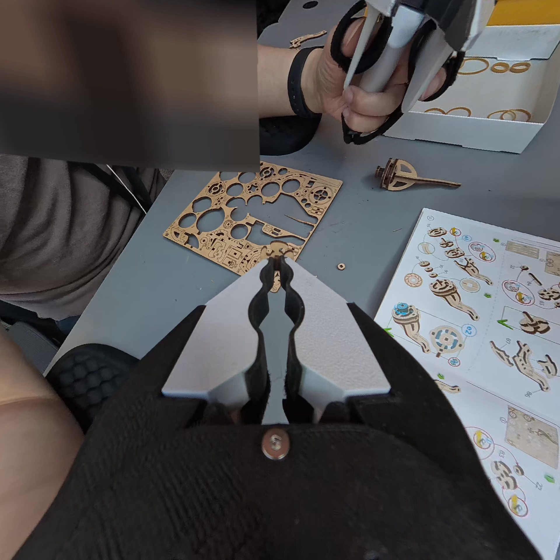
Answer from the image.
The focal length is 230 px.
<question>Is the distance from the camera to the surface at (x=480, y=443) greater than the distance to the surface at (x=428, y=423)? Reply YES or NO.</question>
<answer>YES</answer>
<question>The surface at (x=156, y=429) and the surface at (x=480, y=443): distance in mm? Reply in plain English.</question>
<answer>215 mm</answer>
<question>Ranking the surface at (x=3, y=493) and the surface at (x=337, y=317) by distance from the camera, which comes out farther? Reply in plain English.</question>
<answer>the surface at (x=3, y=493)</answer>
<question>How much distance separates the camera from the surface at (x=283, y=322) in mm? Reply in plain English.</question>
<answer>Around 238 mm.</answer>
